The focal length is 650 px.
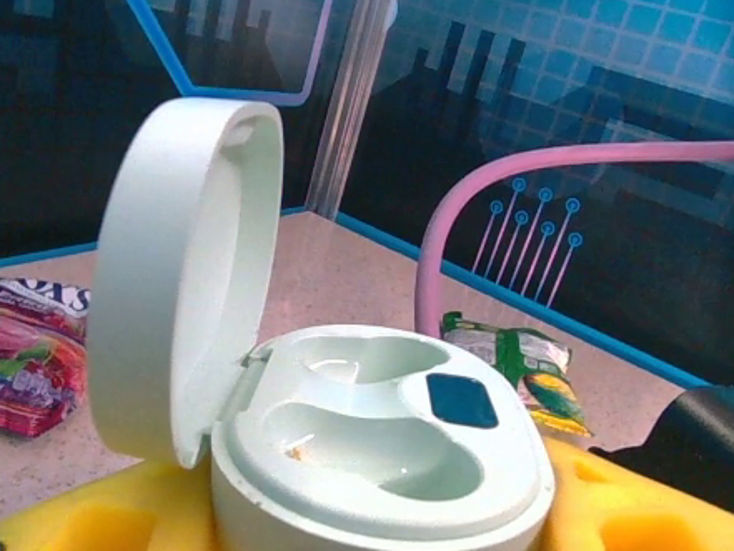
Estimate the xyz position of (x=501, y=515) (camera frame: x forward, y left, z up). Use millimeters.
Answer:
(62, -13, -23)

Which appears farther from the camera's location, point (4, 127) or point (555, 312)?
point (555, 312)

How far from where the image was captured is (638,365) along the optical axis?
77.8cm

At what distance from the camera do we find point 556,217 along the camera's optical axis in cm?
81.4

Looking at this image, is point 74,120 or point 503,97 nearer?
point 74,120

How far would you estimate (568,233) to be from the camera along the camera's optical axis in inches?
31.90

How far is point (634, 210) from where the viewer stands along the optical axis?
0.763 metres

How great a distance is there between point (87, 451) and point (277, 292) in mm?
289

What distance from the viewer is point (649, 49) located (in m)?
0.719

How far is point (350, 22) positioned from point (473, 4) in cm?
17.1

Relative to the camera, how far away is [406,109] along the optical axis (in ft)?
2.928

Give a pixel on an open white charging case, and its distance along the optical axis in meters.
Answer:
(371, 461), 0.073 meters

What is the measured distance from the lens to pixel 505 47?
31.70 inches

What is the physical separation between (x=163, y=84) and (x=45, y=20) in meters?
0.143

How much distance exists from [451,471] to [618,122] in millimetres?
767

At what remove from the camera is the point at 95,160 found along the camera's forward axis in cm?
63.3

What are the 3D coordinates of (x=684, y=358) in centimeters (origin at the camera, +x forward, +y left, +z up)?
(76.5, -37.6, -9.8)

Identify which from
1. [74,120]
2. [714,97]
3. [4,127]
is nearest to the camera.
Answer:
[4,127]
